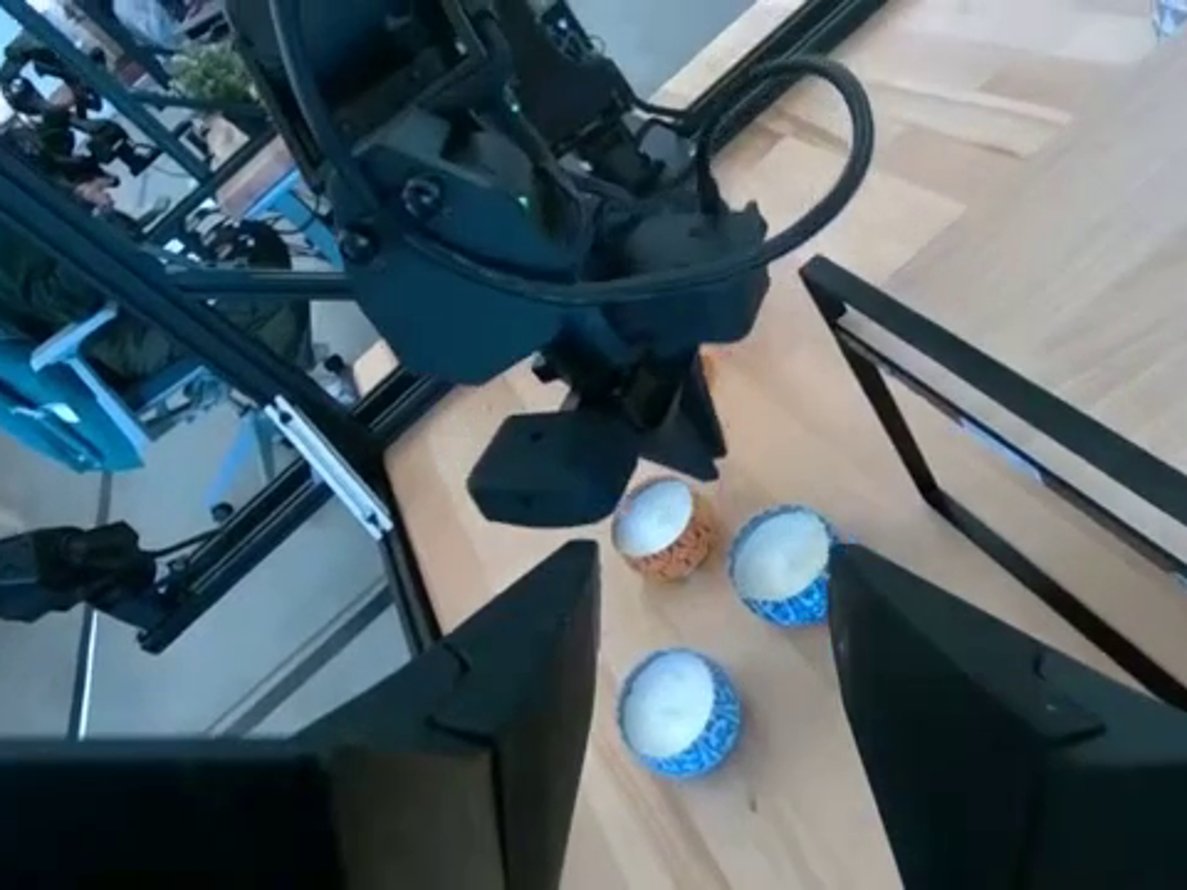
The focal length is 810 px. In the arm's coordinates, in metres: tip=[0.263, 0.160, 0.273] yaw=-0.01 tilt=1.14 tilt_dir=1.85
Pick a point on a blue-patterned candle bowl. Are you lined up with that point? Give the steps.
Blue-patterned candle bowl: pixel (681, 720)
Going straight down, the gripper lands at: (1000, 827)
Gap right in the image ≈ -0.156 m
Gap up in the image ≈ 0.094 m
Image right, in the arm's axes = (cos(yaw), sin(yaw)) = (cos(-0.01), sin(-0.01)) = (1.000, -0.010)
Image up, in the arm's axes = (-sin(yaw), cos(yaw)) = (0.010, 1.000)
Move = gap right × image right + gap up × image up = -0.156 × (1.000, -0.010) + 0.094 × (0.010, 1.000) = (-0.155, 0.096) m
Target = tip + move = (0.263, 0.160) + (-0.155, 0.096) = (0.108, 0.256) m
Length of the move = √((-0.155)² + 0.096²) = 0.182 m
Lined up (within 0.02 m)? 0.182 ≥ 0.02, so no
